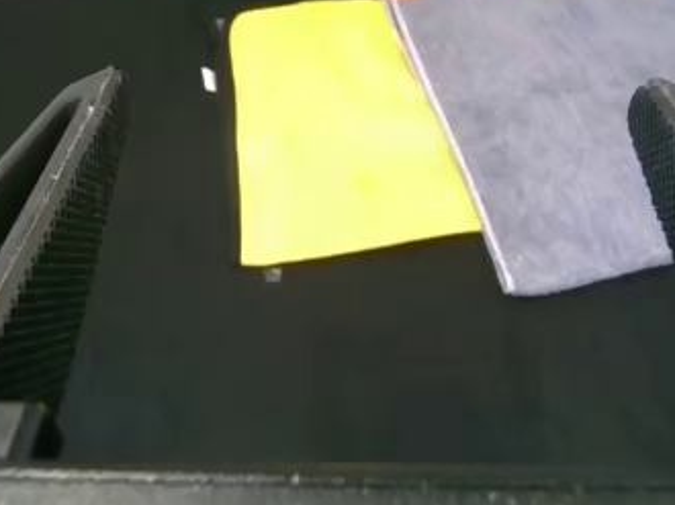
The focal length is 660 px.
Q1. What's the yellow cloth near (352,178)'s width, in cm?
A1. 17.9 cm

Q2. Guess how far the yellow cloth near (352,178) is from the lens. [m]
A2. 0.556 m

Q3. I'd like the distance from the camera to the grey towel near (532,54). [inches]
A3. 25.0 in

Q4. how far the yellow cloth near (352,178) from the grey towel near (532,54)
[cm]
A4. 22.7 cm

